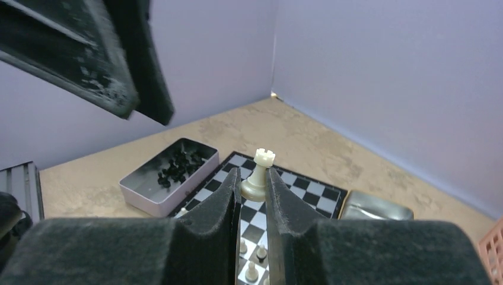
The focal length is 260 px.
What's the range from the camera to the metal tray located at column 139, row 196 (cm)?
About 46.7 cm
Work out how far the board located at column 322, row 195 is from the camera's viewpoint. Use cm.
About 52.3 cm
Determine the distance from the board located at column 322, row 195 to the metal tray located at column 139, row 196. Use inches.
About 13.9 in
